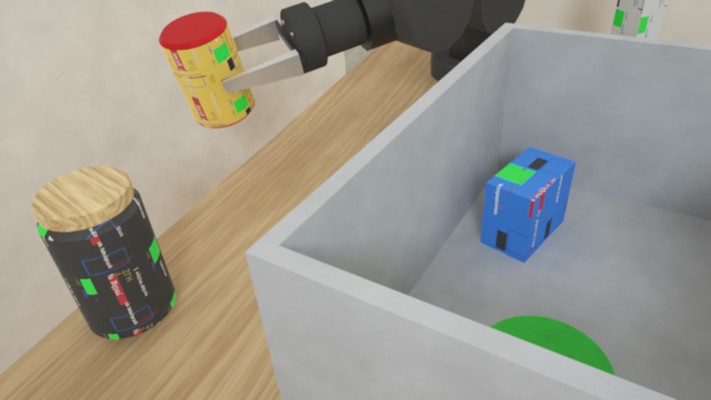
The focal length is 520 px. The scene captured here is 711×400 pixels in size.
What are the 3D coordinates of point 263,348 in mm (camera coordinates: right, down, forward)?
(-75, 122, 430)

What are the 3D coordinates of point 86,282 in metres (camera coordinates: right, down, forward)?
(-0.206, 0.063, 0.401)

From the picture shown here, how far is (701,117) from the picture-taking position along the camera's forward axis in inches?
18.72

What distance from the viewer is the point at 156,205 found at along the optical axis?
767 millimetres

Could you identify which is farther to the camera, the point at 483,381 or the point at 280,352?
the point at 280,352

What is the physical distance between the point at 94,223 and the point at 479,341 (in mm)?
294

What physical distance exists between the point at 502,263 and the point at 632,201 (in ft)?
0.580

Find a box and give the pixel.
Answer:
(526, 202)

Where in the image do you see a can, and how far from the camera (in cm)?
(205, 67), 54.4 cm

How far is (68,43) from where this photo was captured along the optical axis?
1.938 ft

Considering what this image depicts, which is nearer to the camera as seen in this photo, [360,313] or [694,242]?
[360,313]

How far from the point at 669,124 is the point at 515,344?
15.26 inches

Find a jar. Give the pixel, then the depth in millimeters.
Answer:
[105,250], 390 millimeters

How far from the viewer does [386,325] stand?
235mm

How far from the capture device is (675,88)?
47.4 centimetres

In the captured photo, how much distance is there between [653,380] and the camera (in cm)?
37.9

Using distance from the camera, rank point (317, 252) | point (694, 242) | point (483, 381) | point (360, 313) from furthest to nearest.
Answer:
point (694, 242), point (317, 252), point (360, 313), point (483, 381)

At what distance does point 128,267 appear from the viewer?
0.408 meters

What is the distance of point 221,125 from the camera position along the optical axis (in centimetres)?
59.8

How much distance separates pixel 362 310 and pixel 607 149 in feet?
1.330
